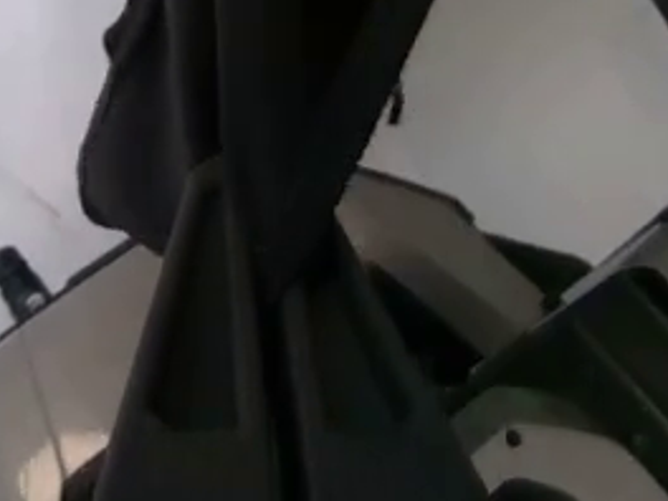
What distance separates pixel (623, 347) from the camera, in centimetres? 39.7 cm
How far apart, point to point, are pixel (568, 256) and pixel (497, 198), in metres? 0.271 m
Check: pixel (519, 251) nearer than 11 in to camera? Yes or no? No
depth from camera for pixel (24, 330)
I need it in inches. 18.3 in
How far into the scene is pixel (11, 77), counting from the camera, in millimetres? 730 mm
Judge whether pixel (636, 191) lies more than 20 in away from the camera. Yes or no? Yes
